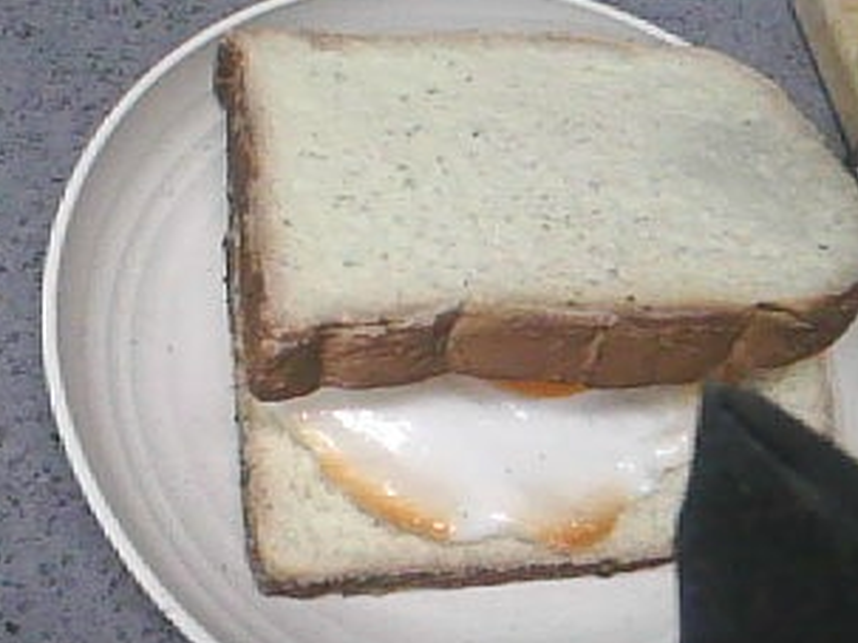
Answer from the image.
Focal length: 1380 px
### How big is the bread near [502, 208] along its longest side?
Approximately 14.4 cm.

